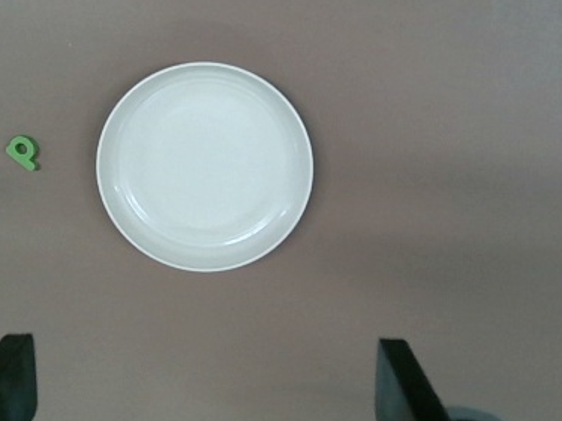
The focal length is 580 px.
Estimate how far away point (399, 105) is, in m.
0.542
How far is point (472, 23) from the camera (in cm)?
52.7
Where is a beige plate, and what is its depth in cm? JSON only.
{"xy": [203, 165], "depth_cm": 55.1}
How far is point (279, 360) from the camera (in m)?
0.595
